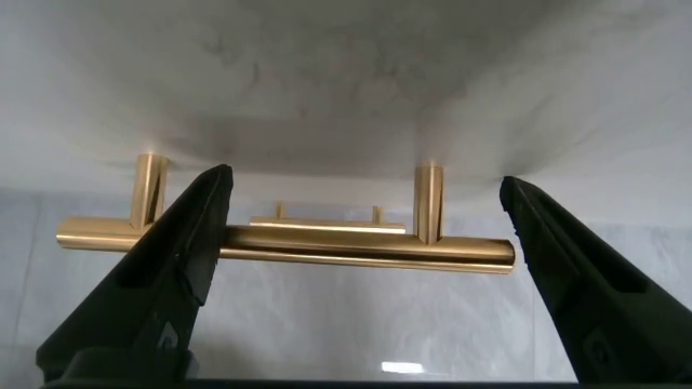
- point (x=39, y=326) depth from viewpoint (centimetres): 48.3
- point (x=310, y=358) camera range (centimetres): 47.3
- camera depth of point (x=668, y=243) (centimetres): 45.0
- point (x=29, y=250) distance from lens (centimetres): 49.8
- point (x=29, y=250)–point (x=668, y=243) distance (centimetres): 86.6
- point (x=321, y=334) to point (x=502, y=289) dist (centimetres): 24.5
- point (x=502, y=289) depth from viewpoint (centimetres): 45.8
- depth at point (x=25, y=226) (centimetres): 50.2
